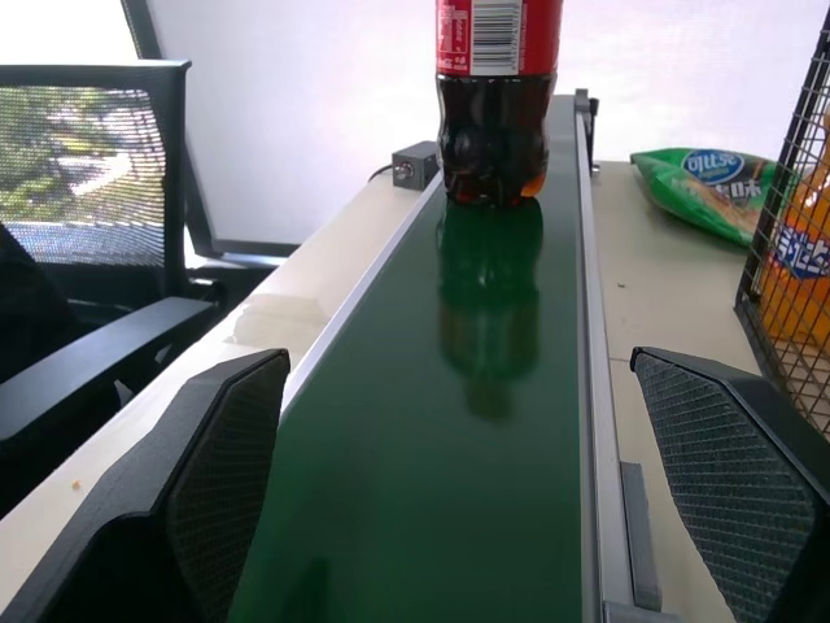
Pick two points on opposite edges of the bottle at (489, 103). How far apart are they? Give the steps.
True size ~ 5.0 cm
Edge pixels: (440, 103), (547, 103)
Size in the image = 547 - 440 = 107 px
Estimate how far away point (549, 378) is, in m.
0.150
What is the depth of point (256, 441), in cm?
8.2
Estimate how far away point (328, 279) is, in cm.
37.2
